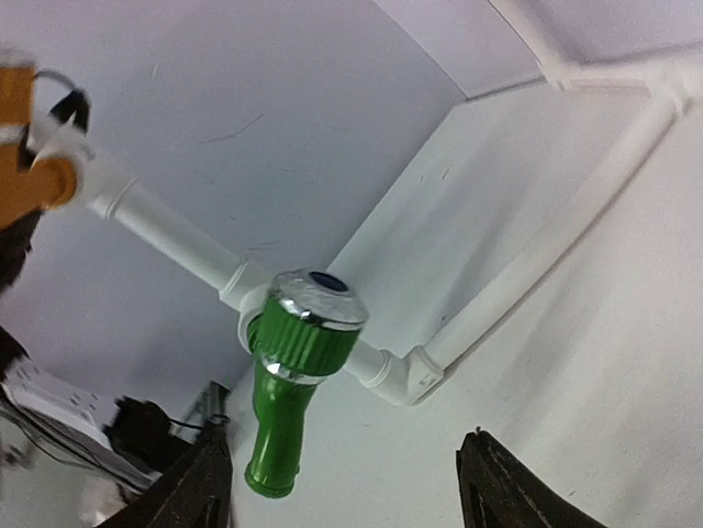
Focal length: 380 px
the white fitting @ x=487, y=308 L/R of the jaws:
right
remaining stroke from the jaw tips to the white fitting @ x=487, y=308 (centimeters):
16.1
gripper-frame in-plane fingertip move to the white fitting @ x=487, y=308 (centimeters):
10.4 right, 5.9 down
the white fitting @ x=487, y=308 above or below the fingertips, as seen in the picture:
above
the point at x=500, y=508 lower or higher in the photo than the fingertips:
lower
